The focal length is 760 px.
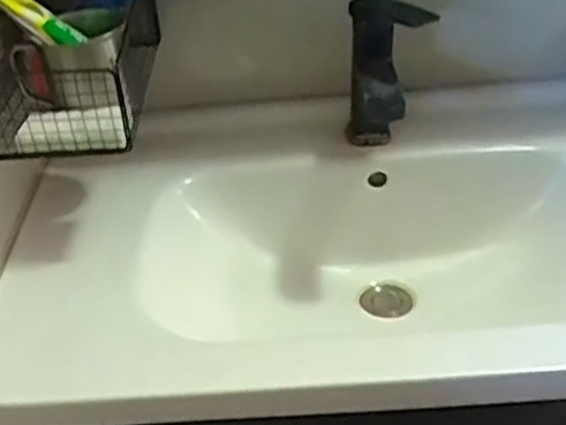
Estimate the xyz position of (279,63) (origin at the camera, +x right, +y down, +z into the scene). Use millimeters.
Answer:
(-5, -188, 965)

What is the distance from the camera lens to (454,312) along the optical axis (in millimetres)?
967

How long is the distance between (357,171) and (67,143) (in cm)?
34.2

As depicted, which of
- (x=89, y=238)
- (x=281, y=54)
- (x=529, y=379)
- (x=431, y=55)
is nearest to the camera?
(x=529, y=379)

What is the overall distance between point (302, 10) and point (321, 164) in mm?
174

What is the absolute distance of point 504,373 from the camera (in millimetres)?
604

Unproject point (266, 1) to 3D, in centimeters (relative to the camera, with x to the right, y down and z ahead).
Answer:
(-1.9, -24.3, 88.1)

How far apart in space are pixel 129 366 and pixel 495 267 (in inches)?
19.07

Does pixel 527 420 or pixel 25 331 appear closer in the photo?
pixel 527 420

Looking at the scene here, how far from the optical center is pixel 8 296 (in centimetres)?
76.0

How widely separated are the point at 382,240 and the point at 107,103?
39.6 centimetres

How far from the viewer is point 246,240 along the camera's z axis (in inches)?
35.13

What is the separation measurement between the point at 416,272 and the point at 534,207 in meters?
0.161

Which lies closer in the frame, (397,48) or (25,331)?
(25,331)

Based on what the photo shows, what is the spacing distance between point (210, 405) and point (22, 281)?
26.4 cm

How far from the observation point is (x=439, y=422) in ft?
2.121

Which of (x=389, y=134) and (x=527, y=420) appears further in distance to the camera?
(x=389, y=134)

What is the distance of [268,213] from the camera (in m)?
0.896

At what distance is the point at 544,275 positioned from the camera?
0.986 metres

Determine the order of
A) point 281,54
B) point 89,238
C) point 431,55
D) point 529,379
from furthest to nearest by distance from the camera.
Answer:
point 281,54 > point 431,55 > point 89,238 > point 529,379

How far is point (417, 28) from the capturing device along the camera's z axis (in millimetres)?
793

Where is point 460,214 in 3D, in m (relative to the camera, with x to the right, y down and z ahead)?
(0.215, 0.003, 0.934)

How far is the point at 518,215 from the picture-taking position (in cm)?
94.6
